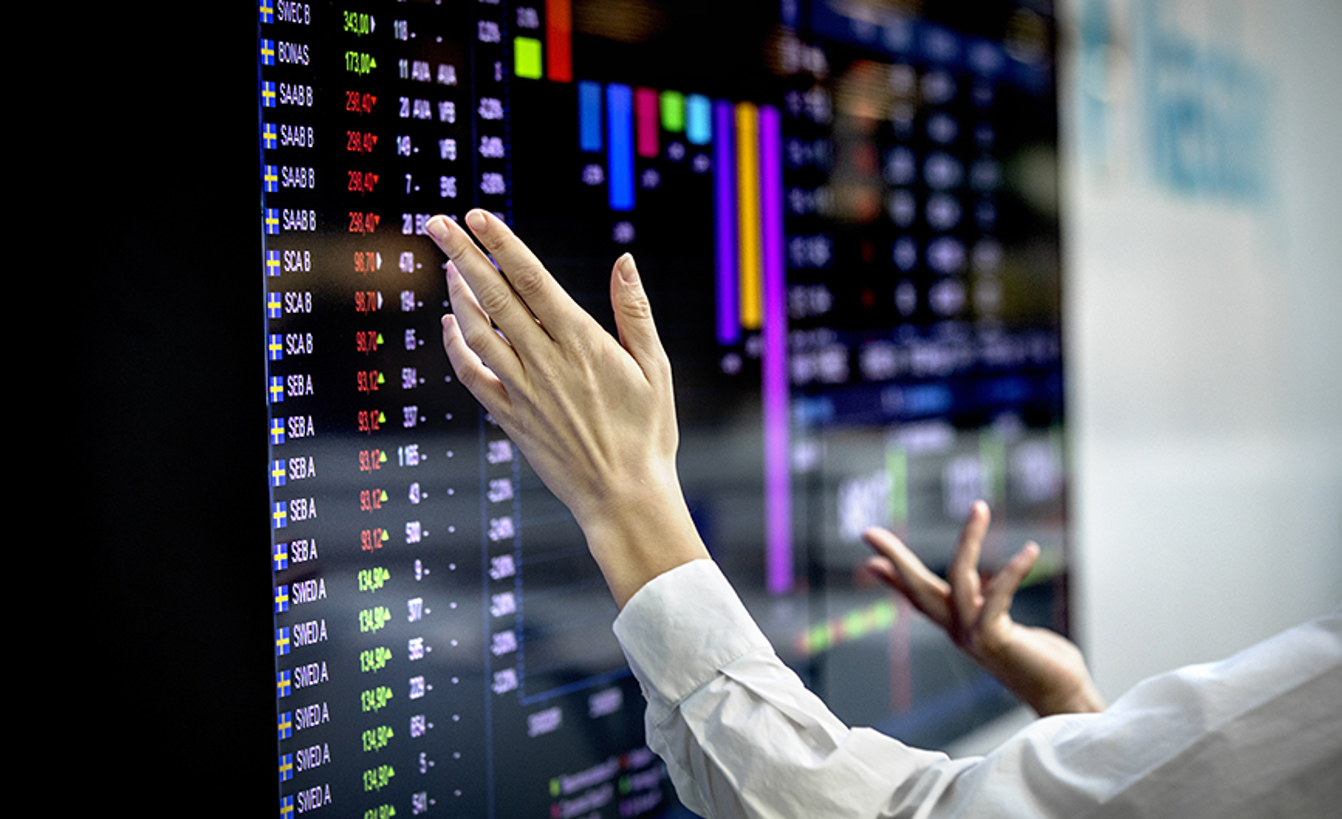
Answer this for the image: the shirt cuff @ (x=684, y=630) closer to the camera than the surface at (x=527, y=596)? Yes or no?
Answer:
Yes
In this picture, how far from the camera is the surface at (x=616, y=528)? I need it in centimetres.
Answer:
90.7 cm
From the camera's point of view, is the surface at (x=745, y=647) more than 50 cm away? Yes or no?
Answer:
Yes
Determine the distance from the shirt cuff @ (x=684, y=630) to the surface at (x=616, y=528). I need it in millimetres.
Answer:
74 mm
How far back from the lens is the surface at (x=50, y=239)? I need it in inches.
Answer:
32.9 in
